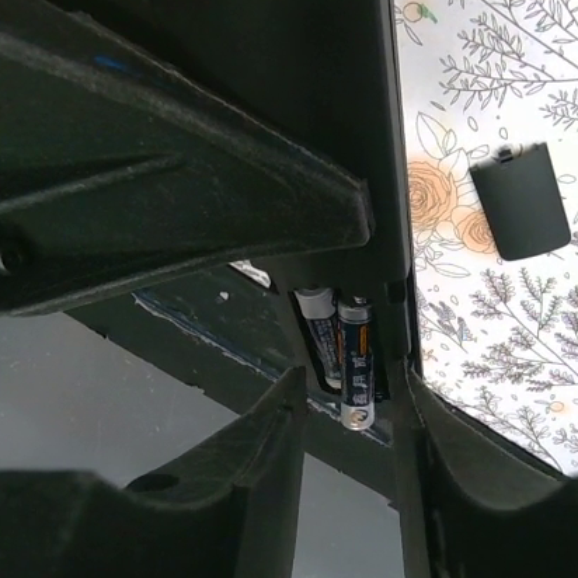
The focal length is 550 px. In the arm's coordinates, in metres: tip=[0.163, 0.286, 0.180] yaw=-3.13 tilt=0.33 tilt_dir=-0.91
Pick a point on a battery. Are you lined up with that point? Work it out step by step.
Battery: at (357, 400)
Where the gripper would land: (351, 376)
Offset right in the image ~ 0.002 m
Offset up in the image ~ -0.009 m
Image right, in the arm's axes = (cos(yaw), sin(yaw)) = (cos(-3.13), sin(-3.13)) = (-1.000, -0.012)
Image up, in the arm's axes = (-sin(yaw), cos(yaw)) = (0.012, -1.000)
Move = offset right * image right + offset up * image up = 0.002 * (-1.000, -0.012) + (-0.009) * (0.012, -1.000) = (-0.002, 0.009) m
Goal = tip + move = (0.163, 0.286) + (-0.002, 0.009) = (0.161, 0.295) m
Distance to move = sqrt((-0.002)**2 + 0.009**2) = 0.009 m
Lined up (within 0.02 m)? 0.009 < 0.02, so yes
